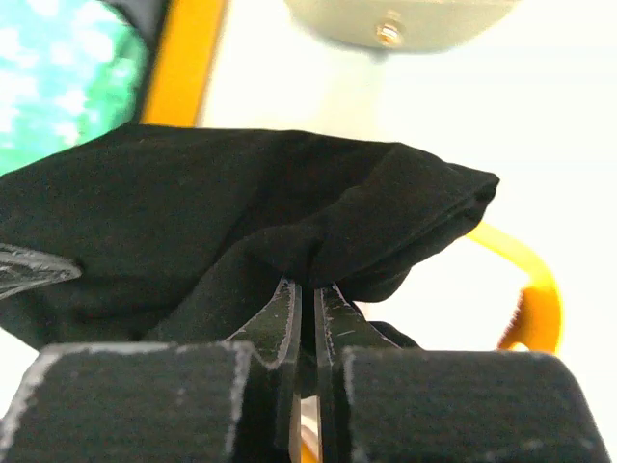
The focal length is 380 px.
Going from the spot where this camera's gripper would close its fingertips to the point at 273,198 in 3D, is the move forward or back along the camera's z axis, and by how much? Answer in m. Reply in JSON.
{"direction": "forward", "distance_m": 0.033}

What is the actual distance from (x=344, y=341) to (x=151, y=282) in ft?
0.469

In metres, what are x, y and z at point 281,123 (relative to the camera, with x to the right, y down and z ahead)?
(-0.036, -0.121, 0.432)

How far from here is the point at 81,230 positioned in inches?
7.60

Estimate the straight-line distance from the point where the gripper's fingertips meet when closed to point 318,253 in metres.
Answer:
0.016

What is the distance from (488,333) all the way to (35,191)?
0.309 metres

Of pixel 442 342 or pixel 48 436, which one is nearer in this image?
pixel 48 436

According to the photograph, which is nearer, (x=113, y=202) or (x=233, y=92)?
(x=113, y=202)

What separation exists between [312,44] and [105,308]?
1.208ft

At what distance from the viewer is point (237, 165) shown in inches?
7.19

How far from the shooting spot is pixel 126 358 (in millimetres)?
34

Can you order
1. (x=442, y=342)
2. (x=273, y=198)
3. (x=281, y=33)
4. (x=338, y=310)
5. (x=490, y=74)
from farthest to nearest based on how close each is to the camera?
(x=281, y=33), (x=490, y=74), (x=442, y=342), (x=273, y=198), (x=338, y=310)

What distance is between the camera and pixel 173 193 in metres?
0.191

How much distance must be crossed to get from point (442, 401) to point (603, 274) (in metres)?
0.371

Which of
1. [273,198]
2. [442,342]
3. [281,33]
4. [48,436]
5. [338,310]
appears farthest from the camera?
[281,33]

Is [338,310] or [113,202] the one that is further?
[113,202]

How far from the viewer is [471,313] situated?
11.42 inches

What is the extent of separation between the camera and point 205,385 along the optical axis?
0.105 feet

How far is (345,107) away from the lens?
415 millimetres

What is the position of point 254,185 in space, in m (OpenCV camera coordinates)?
(-0.027, -0.021, 0.181)

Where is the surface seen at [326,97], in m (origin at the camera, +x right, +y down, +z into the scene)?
(0.016, -0.148, 0.423)

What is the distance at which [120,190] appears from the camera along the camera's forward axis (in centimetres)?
19.3

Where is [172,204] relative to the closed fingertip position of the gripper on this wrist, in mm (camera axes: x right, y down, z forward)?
(-70, -30, 41)

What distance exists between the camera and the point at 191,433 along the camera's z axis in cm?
3.0

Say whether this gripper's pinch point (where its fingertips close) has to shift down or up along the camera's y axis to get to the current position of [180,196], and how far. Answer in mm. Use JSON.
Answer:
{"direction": "up", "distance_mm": 34}

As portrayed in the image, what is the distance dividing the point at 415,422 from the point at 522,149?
386 mm
